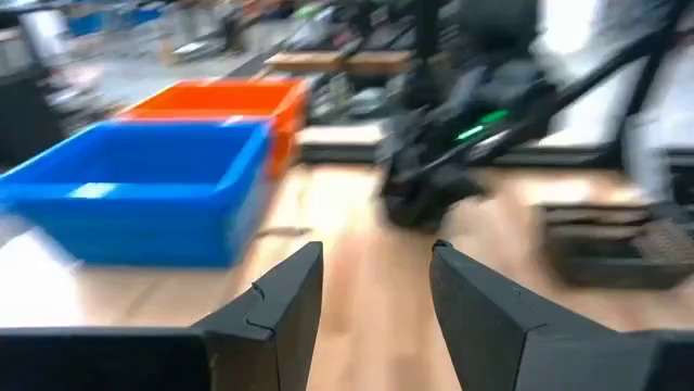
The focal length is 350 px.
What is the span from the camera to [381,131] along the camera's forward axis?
2.568 ft

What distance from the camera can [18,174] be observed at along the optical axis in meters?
0.224

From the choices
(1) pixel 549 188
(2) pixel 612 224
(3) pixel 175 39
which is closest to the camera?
(2) pixel 612 224

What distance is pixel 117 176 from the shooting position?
30.5 centimetres

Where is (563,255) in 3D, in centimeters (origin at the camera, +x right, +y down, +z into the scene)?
(25.5, 6.8, 41.5)

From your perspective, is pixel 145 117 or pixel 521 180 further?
pixel 521 180

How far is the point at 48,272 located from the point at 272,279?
261mm

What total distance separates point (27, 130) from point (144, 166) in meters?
3.383

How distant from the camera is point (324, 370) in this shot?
334mm

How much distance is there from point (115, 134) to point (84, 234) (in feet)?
0.344

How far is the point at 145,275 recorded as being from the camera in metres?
0.241

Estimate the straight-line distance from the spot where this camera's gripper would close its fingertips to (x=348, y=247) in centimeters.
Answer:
37.9

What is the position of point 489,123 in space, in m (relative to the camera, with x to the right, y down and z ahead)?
(0.160, -0.086, 0.400)

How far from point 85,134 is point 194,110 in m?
0.139

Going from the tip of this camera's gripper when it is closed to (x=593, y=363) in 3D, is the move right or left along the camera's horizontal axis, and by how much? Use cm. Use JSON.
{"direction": "right", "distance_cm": 2.1}

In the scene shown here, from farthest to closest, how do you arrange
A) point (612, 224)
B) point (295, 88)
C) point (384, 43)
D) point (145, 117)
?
point (384, 43) → point (612, 224) → point (295, 88) → point (145, 117)

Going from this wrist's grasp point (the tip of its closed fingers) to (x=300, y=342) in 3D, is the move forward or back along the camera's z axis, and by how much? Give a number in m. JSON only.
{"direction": "back", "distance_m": 0.037}

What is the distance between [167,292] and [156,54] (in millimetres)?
6086

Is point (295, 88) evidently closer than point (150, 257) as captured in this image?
No

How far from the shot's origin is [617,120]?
0.593 meters

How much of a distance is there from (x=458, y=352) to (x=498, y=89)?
365 mm

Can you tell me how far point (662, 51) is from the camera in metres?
0.519

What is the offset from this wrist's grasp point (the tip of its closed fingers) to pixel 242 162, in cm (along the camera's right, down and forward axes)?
(-8.0, -4.3, 12.0)

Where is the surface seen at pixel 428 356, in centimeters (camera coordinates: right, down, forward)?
(7.8, 15.5, 34.3)

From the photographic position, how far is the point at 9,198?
205 mm

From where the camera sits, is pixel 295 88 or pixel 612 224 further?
pixel 612 224

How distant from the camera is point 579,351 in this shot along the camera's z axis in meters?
0.047
